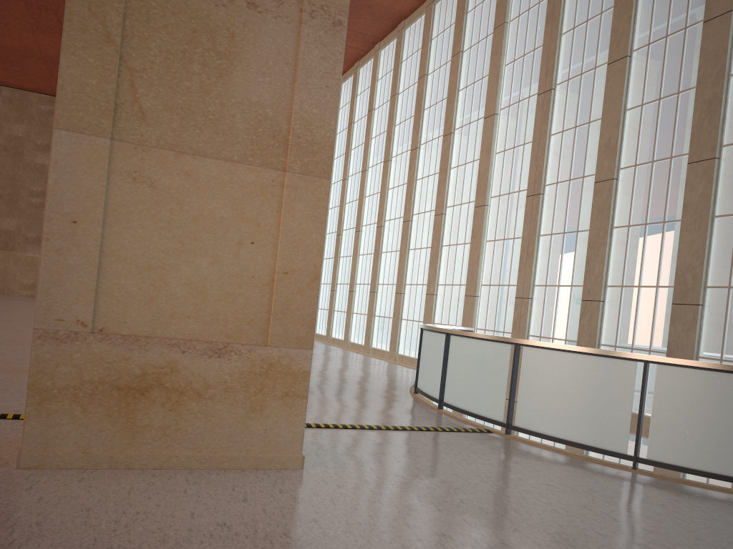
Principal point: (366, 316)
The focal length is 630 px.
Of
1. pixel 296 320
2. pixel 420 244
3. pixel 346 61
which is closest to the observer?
pixel 296 320

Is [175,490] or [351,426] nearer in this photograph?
[175,490]

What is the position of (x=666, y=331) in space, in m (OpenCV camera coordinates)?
(7.57, 0.39, 16.01)

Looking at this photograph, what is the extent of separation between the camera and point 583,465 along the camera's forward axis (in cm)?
962

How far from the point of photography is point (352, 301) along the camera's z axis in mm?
36387

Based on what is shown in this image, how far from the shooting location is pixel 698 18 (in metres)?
16.0

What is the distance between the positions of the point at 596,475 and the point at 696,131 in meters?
10.6

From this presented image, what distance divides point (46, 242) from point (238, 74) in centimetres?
279

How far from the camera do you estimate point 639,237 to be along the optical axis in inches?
674

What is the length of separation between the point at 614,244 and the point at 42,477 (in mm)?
15937

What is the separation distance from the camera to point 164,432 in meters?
7.06

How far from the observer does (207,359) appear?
7190 mm

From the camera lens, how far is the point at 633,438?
656 inches

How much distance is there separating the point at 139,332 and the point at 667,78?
15.7m

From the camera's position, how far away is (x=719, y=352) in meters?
14.6

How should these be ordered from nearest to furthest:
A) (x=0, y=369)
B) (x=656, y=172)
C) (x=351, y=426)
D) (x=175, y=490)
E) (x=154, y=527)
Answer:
(x=154, y=527)
(x=175, y=490)
(x=351, y=426)
(x=0, y=369)
(x=656, y=172)

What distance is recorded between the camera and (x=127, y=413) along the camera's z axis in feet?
22.6

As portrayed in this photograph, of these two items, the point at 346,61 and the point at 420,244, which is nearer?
the point at 420,244

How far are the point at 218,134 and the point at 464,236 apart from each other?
63.8 feet

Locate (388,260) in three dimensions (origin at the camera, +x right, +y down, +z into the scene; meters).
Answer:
(1.12, -2.85, 32.57)

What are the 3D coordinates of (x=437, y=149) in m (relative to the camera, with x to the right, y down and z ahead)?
(3.18, -7.52, 28.61)

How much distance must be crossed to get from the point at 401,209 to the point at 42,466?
26474mm

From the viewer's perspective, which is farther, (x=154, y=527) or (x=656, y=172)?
(x=656, y=172)
